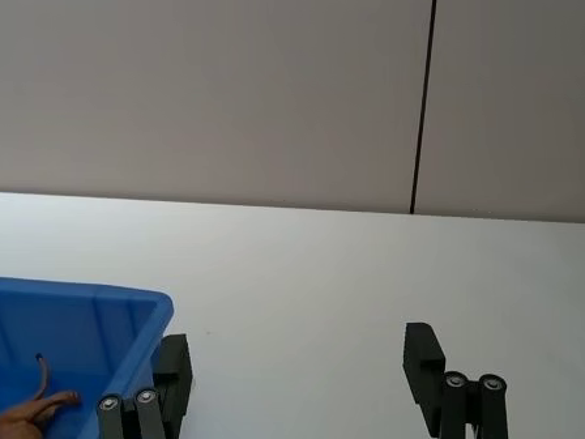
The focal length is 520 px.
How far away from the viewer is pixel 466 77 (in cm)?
49.2

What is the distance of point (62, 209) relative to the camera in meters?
0.569

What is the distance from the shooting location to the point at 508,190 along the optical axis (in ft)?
1.790

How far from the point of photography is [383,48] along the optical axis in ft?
1.603

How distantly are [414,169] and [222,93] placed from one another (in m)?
0.216

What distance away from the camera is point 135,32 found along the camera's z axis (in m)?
0.506

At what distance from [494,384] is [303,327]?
265 mm

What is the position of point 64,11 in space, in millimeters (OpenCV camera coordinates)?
(-227, -208, 502)

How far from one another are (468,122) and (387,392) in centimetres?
29.2

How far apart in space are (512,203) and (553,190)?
0.041m

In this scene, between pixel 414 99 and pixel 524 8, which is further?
pixel 414 99

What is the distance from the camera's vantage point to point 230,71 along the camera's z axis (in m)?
0.517

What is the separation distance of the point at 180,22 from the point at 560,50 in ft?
1.173

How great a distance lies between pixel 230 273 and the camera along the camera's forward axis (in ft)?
1.535

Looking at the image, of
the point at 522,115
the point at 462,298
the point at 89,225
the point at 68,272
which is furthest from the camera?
the point at 89,225

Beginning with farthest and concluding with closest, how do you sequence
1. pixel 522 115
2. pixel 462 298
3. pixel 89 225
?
1. pixel 89 225
2. pixel 522 115
3. pixel 462 298

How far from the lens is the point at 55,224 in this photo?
1.785 ft

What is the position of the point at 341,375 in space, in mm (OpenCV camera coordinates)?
(34, 109, 362)

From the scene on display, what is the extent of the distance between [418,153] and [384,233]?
0.094 m

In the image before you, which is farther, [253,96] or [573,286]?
[253,96]

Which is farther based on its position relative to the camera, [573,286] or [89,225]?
[89,225]

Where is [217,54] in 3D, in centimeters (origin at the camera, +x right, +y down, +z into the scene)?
(-7.5, -16.5, 51.0)

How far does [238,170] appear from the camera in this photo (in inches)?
22.56
